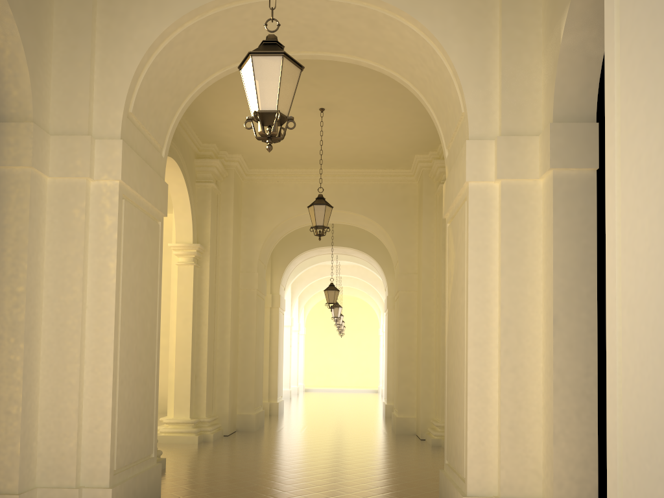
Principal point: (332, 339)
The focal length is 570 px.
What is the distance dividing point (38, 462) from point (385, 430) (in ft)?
33.7

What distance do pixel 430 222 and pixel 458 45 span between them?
7.53 meters

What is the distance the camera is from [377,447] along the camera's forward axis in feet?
38.8

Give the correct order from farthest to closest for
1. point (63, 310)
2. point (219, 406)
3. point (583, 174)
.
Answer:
point (219, 406)
point (63, 310)
point (583, 174)

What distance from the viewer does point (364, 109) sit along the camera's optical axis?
1087cm

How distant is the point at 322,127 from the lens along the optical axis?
1173cm

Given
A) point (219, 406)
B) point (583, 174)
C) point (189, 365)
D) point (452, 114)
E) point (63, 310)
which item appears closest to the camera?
point (583, 174)

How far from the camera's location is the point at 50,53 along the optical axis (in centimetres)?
585

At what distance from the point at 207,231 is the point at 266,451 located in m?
5.12

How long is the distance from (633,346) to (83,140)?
18.1 feet

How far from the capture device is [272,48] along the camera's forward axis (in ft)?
13.6

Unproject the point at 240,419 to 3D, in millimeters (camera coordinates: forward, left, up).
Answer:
(14199, 2294, -2007)

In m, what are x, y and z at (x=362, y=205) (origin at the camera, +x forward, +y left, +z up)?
(14.38, -0.78, 3.40)

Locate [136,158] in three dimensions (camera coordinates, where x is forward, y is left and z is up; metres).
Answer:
(6.26, 2.16, 2.00)

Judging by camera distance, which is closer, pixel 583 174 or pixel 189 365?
pixel 583 174

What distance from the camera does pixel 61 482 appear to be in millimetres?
5673

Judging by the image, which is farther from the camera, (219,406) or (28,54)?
(219,406)

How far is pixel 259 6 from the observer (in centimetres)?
620

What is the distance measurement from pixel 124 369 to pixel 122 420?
541mm

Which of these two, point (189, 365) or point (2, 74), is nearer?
point (2, 74)

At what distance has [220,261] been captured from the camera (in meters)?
13.4

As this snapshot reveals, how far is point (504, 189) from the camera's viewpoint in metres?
5.65

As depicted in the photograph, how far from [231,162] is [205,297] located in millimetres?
3380
